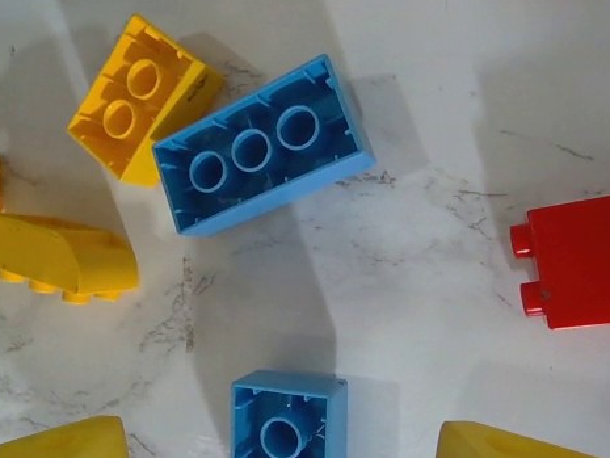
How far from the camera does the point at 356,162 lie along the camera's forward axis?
149 millimetres

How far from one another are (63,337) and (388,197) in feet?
0.47

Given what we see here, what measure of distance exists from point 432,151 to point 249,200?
58mm

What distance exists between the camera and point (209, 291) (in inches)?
7.25

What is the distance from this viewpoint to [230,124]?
165 mm

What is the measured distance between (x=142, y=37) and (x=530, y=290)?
0.14m

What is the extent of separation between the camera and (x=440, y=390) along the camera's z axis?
0.16m

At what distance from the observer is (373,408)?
16.3 cm

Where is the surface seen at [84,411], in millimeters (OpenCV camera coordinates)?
(-89, 74, 201)

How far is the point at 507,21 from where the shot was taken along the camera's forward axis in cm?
15.5

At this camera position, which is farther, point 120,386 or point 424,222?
point 120,386

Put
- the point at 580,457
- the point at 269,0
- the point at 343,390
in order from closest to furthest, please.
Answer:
the point at 580,457, the point at 343,390, the point at 269,0

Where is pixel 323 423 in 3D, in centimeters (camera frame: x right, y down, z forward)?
(0.6, 6.0, 15.6)

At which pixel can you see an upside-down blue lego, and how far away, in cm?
(286, 453), 14.9 cm

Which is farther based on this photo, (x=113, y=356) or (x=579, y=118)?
(x=113, y=356)

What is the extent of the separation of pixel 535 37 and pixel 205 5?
0.11 metres

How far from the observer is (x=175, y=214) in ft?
0.53

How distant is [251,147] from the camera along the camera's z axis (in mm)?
162
